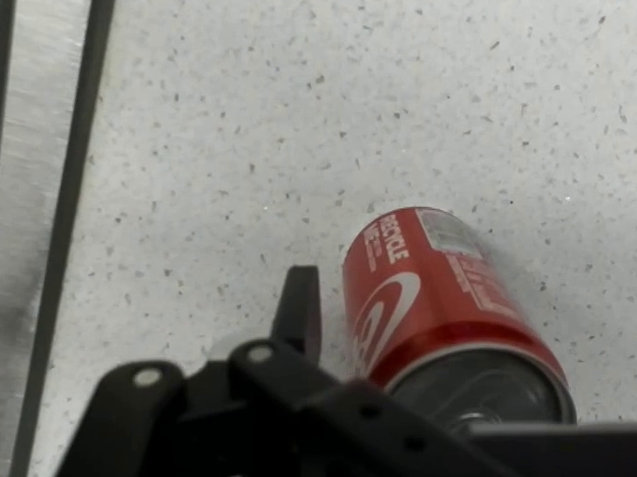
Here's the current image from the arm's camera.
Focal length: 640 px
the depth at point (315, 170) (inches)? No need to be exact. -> 9 in.
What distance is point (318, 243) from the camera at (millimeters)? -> 250 mm.
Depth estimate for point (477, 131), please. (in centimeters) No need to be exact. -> 24 cm.
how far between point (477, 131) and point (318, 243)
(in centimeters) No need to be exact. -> 7 cm.
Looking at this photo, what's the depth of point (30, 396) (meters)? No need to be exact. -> 0.26 m.
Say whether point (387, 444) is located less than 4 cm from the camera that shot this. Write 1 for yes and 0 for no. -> 0
